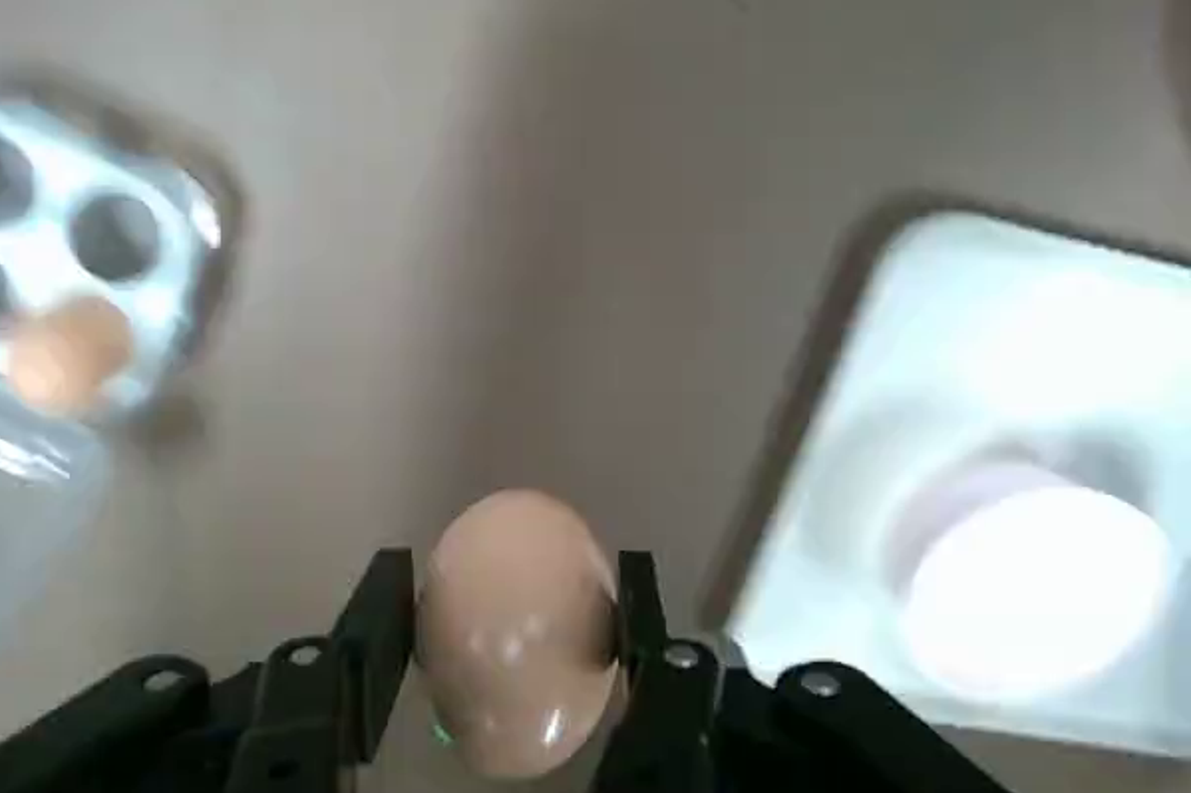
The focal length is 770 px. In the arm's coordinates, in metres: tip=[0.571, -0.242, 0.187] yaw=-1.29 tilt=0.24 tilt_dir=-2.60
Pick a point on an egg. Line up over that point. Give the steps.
Egg: pixel (513, 629)
Where the gripper would land: (517, 588)
Offset right in the picture ~ 0.000 m
Offset up in the picture ~ 0.005 m, after correcting for the viewing angle (in raw pixels, the point is below the landing spot)
Picture right, in the arm's axes = (cos(yaw), sin(yaw)) = (cos(-1.29), sin(-1.29)) = (0.277, -0.961)
Picture up, in the arm's axes = (-sin(yaw), cos(yaw)) = (0.961, 0.277)
Move = offset right * picture right + offset up * picture up = 0.000 * (0.277, -0.961) + 0.005 * (0.961, 0.277) = (0.005, 0.001) m
Goal = tip + move = (0.571, -0.242) + (0.005, 0.001) = (0.576, -0.241) m
Length of the move = sqrt(0.005**2 + 0.001**2) = 0.005 m
Lined up before moving (within 0.02 m)? 0.005 < 0.02, so yes
